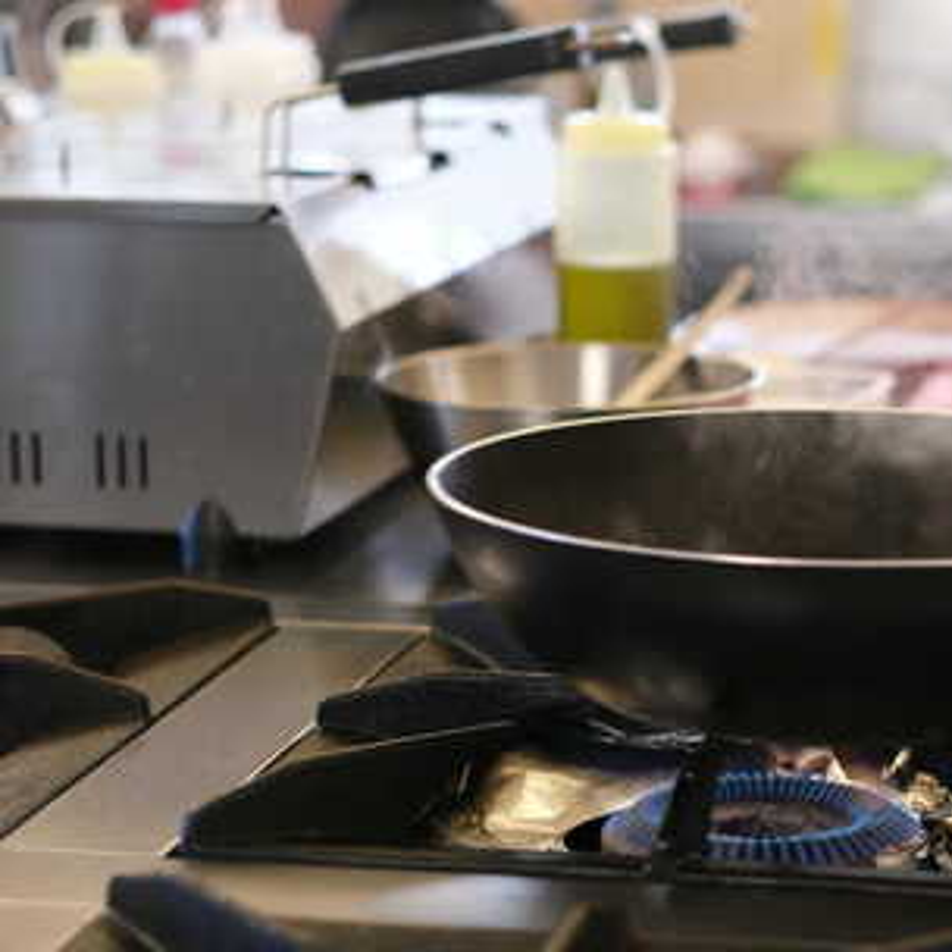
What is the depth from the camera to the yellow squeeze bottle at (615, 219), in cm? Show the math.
Opposite edges: (617, 63), (615, 342)
Actual size across the line of sight: about 16.2 cm
Size in the image = sqrt((617 - 615)^2 + (342 - 63)^2) = 279 px
Focal length: about 3940 px
Distance = focal length * actual size / size in the image = 3940 * 16.2 / 279 = 228.8 cm
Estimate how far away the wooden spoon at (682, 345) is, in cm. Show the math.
Opposite edges: (751, 267), (623, 408)
Actual size across the line of sight: about 10.6 cm
Size in the image = sqrt((751 - 623)^2 + (408 - 267)^2) = 190 px
Distance = focal length * actual size / size in the image = 3940 * 10.6 / 190 = 219.8 cm
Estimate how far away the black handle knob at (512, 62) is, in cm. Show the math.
Opposite edges: (334, 86), (742, 19)
Actual size across the line of sight: about 23.1 cm
Size in the image = sqrt((742 - 334)^2 + (86 - 19)^2) = 413 px
Distance = focal length * actual size / size in the image = 3940 * 23.1 / 413 = 220.4 cm
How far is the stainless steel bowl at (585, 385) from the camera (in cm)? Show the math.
Opposite edges: (399, 436), (751, 365)
Actual size across the line of sight: about 20.1 cm
Size in the image = sqrt((751 - 399)^2 + (436 - 365)^2) = 359 px
Distance = focal length * actual size / size in the image = 3940 * 20.1 / 359 = 220.6 cm
